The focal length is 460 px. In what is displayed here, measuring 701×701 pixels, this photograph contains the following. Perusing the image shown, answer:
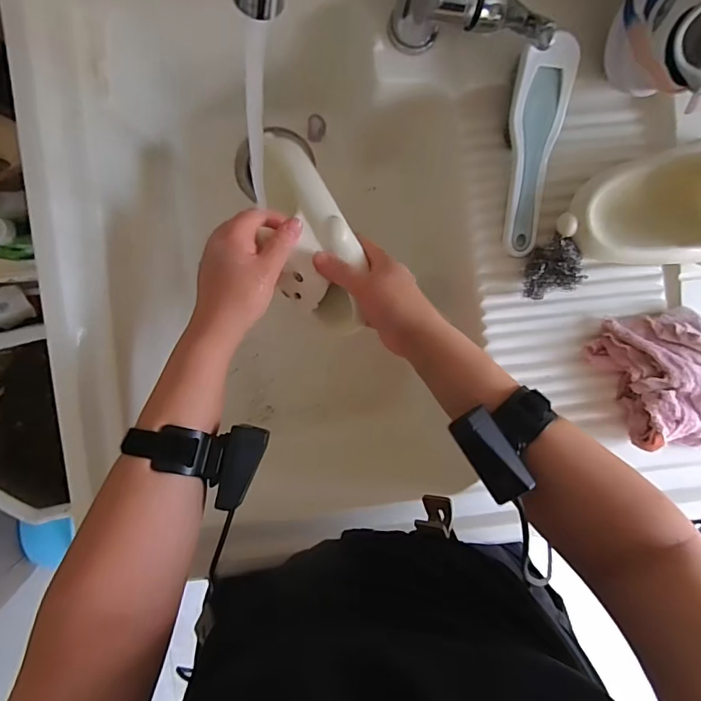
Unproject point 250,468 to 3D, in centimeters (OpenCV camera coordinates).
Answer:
(-8.6, 10.2, 40.0)

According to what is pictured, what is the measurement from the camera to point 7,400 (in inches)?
34.71

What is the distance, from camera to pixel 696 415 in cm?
43.3

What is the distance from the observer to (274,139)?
49.7 centimetres

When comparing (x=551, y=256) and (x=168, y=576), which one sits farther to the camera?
(x=551, y=256)

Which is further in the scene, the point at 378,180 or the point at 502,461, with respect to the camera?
the point at 378,180

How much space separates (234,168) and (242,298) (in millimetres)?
342

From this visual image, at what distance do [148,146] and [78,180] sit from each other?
11.2cm

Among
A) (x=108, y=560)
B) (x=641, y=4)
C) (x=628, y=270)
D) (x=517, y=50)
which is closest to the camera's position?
(x=108, y=560)

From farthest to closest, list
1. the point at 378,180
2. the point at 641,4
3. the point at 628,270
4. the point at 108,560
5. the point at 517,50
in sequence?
the point at 378,180
the point at 628,270
the point at 517,50
the point at 641,4
the point at 108,560

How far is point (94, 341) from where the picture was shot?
43.7 cm

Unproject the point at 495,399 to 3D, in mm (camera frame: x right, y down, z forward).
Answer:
(118, 40, 372)

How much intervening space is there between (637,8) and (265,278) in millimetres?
386

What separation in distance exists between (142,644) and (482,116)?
20.86 inches

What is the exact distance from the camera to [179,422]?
371mm

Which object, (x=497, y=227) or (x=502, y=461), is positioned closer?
(x=502, y=461)

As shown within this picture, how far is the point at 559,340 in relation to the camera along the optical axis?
0.465 m

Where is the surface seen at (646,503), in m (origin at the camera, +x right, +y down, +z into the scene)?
(0.206, 0.106, 0.315)

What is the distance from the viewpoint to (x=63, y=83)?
41.9cm

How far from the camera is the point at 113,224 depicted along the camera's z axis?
45.5cm

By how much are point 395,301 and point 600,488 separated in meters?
0.213

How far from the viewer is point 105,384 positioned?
1.457 feet

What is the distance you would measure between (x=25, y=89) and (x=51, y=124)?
0.035 metres
